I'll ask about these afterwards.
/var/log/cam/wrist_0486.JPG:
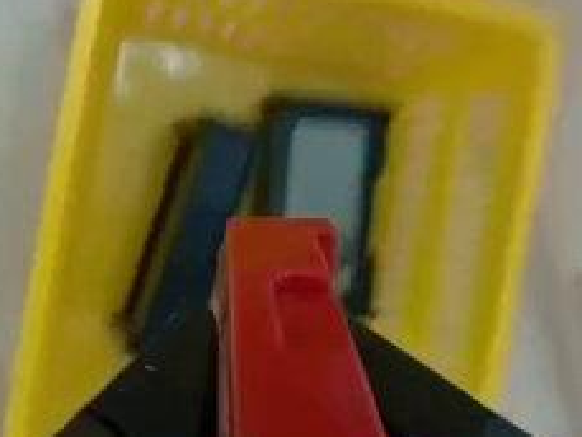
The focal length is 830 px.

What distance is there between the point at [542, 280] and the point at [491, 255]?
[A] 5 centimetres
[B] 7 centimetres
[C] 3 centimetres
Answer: B
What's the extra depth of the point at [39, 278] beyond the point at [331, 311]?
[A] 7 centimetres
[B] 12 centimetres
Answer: A
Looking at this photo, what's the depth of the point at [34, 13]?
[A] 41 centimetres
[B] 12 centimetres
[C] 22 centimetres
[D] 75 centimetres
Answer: C
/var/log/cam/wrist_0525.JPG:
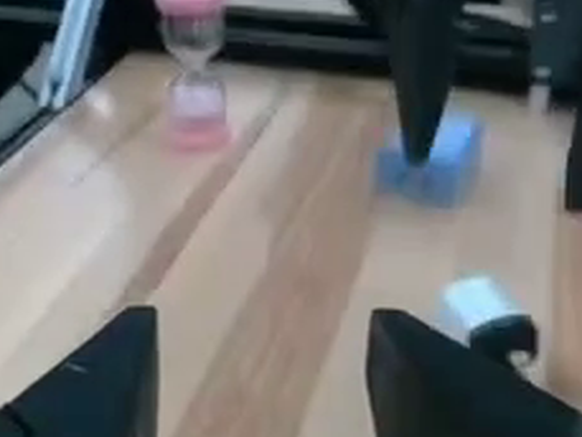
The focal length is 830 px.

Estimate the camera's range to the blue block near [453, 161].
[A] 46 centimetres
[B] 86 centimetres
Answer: A
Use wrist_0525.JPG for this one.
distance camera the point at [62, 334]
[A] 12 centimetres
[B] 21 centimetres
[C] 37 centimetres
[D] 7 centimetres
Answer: C
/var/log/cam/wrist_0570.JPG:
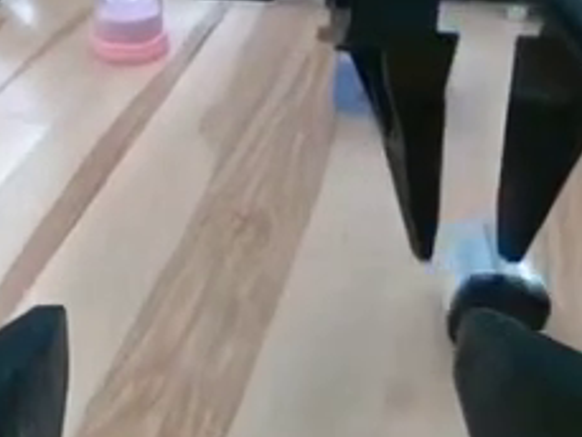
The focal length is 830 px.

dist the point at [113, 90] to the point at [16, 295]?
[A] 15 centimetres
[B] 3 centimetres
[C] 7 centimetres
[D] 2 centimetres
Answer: A
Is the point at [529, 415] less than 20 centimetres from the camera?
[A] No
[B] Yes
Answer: B
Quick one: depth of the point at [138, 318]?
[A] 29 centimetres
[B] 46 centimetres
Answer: A
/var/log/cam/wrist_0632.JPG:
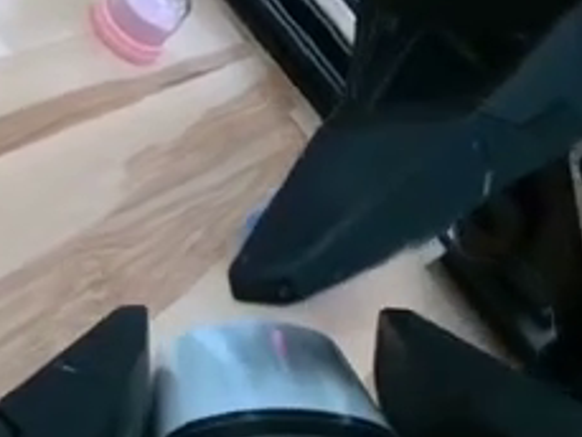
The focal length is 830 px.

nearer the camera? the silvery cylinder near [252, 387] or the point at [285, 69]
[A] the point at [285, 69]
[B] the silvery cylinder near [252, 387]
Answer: B
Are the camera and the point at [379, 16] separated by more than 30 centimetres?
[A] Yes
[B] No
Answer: B
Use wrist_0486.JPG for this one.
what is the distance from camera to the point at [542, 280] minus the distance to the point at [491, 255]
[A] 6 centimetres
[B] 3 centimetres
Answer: A
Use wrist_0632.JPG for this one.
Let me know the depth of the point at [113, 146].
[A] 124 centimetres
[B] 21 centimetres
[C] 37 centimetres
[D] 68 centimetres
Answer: C
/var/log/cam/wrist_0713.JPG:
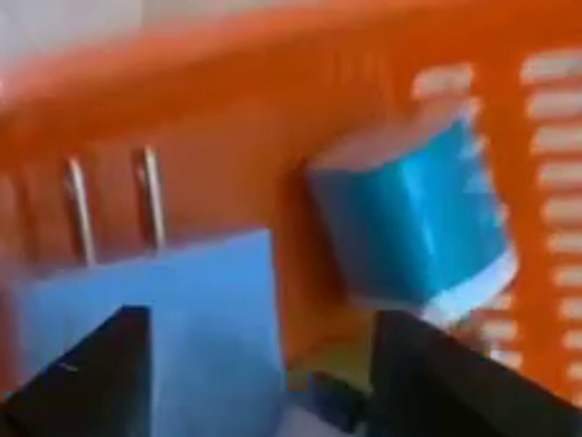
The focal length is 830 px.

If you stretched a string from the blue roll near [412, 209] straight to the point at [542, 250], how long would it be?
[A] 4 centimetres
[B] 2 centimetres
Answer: A
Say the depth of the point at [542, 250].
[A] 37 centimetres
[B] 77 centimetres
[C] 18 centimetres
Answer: C
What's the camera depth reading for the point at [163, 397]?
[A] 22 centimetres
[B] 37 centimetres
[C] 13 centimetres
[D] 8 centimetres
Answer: C
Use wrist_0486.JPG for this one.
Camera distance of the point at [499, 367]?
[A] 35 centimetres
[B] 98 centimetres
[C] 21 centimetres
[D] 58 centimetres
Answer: C
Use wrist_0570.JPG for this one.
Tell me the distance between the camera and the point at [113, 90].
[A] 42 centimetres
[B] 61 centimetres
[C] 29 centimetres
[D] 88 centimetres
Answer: A
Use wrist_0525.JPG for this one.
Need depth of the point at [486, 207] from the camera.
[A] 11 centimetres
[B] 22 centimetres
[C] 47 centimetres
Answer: C
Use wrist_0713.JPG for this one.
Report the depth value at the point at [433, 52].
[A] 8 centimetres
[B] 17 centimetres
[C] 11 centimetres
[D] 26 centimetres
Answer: B
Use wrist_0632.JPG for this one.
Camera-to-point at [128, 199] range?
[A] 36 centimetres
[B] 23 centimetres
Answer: A
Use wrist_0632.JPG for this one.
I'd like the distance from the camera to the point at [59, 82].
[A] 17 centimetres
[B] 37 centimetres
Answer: B
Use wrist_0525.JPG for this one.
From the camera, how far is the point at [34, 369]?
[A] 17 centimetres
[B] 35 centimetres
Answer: B
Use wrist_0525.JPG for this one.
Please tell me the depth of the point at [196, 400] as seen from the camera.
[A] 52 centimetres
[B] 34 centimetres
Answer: B
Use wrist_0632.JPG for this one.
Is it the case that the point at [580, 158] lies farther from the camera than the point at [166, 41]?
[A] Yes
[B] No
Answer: B
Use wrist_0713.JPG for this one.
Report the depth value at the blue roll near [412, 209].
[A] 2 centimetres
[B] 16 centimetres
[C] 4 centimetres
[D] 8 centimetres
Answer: B
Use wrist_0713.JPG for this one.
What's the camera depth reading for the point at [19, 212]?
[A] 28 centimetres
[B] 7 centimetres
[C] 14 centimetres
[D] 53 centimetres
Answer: C
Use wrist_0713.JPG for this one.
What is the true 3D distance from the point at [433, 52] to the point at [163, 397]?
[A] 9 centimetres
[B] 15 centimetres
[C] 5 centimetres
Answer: A
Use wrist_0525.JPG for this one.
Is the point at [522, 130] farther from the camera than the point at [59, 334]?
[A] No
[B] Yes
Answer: B
